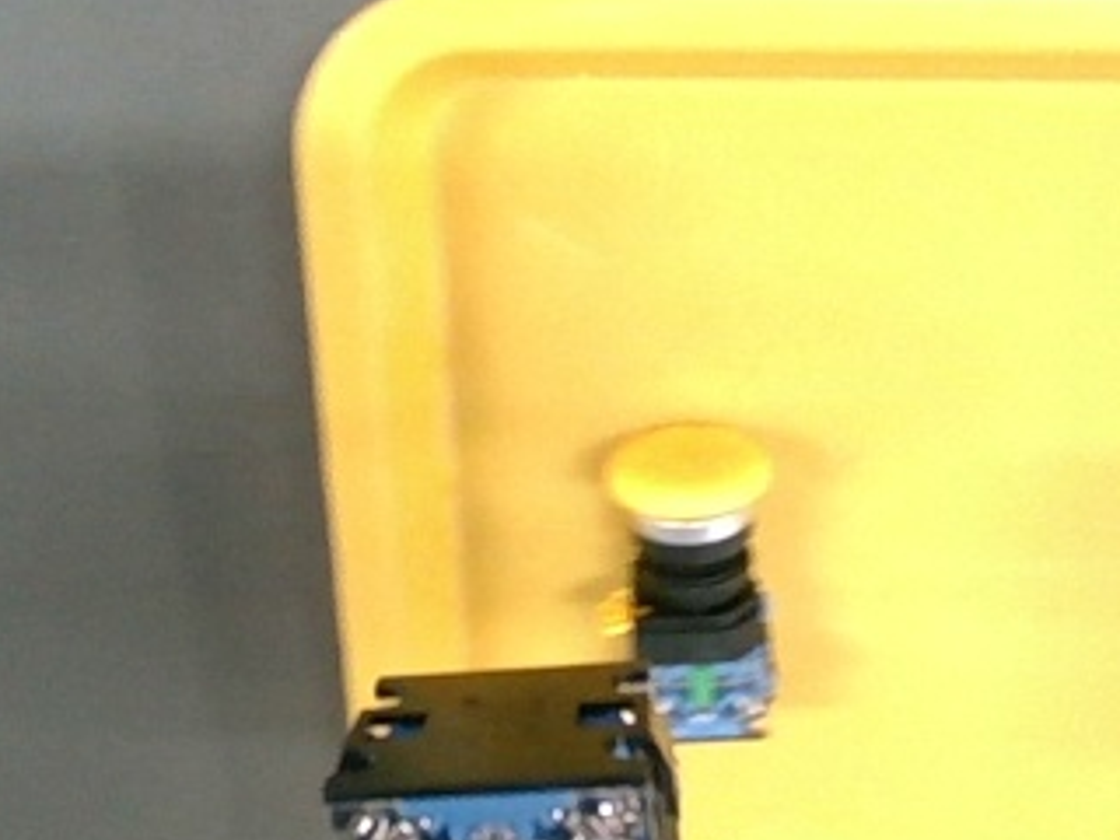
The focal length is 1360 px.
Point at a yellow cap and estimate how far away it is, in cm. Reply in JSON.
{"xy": [691, 481], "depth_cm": 31.6}
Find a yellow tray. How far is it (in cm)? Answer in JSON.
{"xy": [1111, 299], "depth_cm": 32.0}
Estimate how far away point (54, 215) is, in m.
0.328
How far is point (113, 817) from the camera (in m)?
0.404
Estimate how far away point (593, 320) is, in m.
0.328
